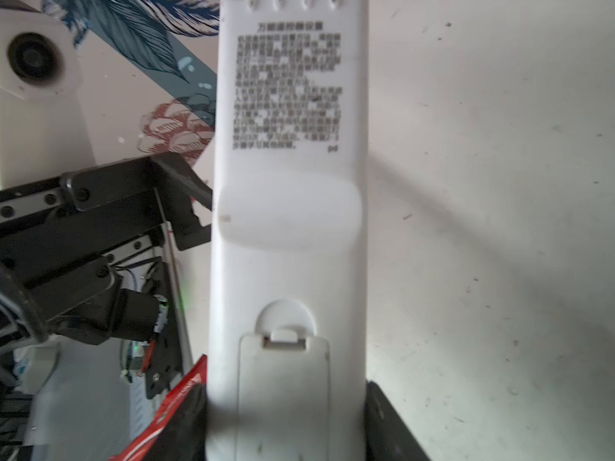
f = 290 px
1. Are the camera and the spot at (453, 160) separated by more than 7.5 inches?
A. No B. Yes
B
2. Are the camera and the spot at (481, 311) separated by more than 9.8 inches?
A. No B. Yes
A
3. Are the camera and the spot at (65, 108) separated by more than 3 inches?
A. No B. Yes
B
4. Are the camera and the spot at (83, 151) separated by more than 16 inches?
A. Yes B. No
B
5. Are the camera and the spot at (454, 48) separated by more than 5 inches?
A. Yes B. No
A
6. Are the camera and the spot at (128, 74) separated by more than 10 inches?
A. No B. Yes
B
